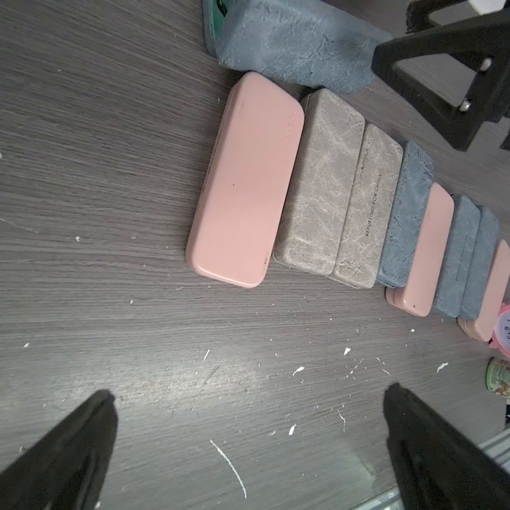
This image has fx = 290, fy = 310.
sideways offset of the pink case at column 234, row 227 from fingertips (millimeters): 8 to the left
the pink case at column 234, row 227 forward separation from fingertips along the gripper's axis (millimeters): 143
